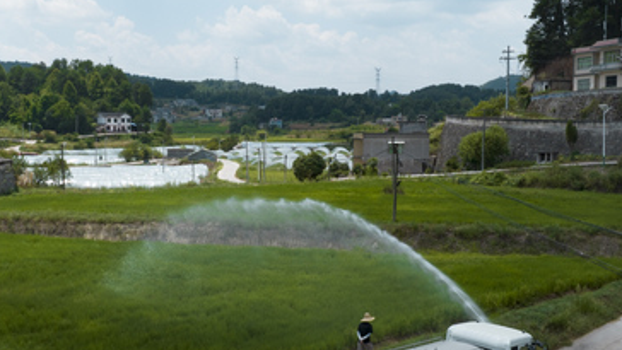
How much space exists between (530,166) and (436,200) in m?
26.0

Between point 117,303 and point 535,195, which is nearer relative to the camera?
point 117,303

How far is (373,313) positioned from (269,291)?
188 inches

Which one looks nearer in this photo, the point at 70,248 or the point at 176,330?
the point at 176,330

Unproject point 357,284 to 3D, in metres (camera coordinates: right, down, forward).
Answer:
(2.00, 4.75, 28.44)

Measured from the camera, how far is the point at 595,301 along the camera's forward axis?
26445mm

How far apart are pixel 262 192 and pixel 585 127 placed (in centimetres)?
3889

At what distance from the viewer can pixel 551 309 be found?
82.4 feet

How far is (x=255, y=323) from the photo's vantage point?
72.8 feet

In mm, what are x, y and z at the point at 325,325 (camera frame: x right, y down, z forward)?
(474, 5163, 22347)

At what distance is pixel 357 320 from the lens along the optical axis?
23065mm

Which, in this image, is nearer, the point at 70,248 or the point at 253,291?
the point at 253,291

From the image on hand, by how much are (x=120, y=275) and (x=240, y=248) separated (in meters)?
9.34

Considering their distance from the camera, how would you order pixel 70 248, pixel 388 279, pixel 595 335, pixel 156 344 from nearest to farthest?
pixel 156 344
pixel 595 335
pixel 388 279
pixel 70 248

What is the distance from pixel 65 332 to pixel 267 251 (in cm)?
1681

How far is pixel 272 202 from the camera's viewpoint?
49.5m

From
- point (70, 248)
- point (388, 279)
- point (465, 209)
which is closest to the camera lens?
point (388, 279)

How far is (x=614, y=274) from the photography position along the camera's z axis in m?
33.2

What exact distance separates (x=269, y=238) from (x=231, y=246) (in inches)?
148

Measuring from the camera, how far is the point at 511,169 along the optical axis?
2824 inches

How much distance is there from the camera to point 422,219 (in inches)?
1719

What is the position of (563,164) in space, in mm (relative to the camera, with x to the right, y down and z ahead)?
(25178, -959, 68720)

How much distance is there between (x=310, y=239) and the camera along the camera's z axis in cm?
4094
